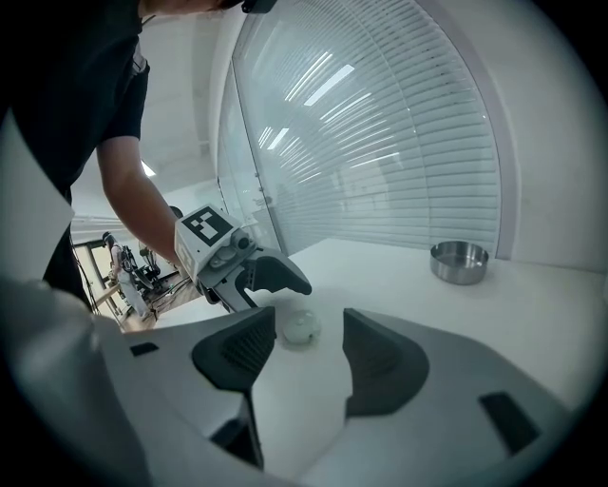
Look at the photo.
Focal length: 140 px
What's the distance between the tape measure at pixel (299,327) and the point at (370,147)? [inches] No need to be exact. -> about 17 inches
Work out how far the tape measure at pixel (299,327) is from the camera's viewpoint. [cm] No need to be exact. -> about 19 centimetres
